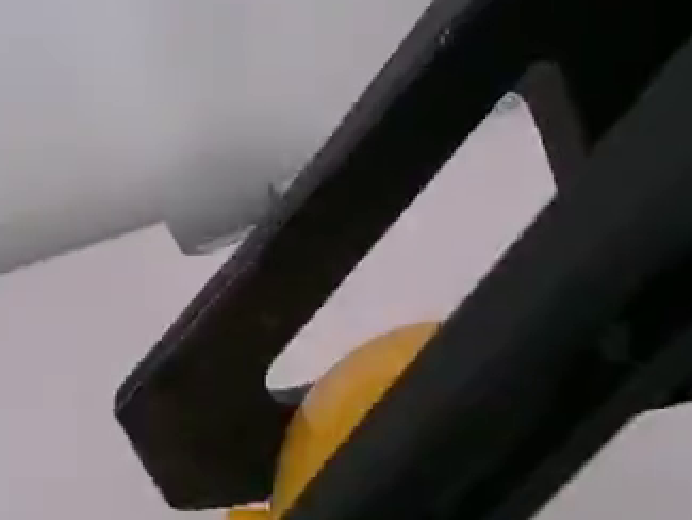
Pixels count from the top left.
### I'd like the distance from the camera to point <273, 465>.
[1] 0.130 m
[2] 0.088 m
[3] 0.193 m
2

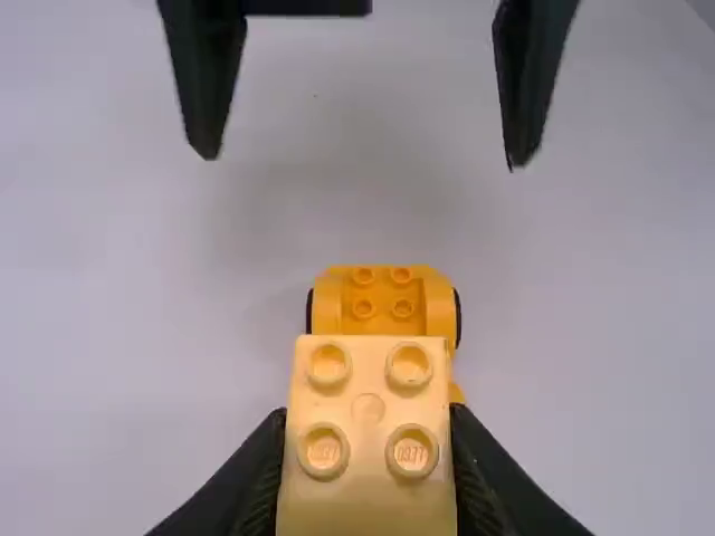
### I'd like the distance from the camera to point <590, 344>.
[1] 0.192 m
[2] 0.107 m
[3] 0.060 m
1

